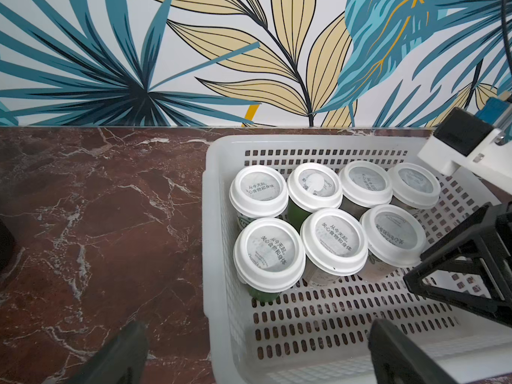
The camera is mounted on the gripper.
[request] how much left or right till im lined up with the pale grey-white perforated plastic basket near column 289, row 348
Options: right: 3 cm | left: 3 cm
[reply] right: 3 cm
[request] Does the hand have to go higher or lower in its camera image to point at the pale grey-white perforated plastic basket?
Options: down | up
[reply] down
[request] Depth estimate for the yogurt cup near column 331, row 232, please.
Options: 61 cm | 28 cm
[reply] 28 cm
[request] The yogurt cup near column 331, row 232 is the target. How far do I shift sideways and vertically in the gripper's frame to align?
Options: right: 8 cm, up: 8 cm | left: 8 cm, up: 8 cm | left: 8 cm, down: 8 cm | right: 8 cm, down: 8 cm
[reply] right: 8 cm, down: 8 cm
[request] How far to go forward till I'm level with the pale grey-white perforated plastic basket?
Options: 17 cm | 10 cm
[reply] 10 cm
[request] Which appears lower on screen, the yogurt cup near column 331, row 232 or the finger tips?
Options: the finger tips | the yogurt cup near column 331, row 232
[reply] the finger tips
